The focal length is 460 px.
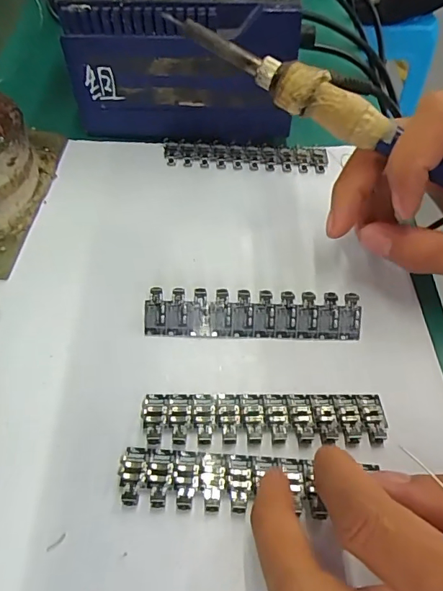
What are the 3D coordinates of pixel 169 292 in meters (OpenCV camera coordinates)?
(-0.026, -0.001, 0.233)

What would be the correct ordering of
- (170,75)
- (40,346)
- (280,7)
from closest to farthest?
(40,346)
(280,7)
(170,75)

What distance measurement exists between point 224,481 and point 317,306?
0.097 m

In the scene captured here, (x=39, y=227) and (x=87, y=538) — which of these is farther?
(x=39, y=227)

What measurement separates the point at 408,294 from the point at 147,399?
0.499 ft

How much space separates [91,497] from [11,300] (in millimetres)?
109

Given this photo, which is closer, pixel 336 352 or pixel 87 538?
pixel 87 538

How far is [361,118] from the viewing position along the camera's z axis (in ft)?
0.681

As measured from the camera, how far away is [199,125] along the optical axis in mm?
309

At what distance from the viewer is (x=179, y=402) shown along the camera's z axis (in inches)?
8.47

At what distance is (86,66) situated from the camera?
11.01 inches

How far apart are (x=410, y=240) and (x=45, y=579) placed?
0.213 m

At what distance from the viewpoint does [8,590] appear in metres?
0.171

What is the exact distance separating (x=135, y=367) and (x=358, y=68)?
31.8 cm

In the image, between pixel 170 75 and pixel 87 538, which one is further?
pixel 170 75

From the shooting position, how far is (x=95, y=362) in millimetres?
226

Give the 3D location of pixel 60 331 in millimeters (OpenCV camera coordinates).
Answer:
(-81, 18, 234)

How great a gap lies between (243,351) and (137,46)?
7.36 inches

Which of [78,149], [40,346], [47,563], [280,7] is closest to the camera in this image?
[47,563]

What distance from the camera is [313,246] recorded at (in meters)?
0.277

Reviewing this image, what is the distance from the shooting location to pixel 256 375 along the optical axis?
0.226 m

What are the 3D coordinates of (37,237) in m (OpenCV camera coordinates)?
(-0.105, -0.033, 0.264)

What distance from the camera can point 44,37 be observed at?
14.22 inches
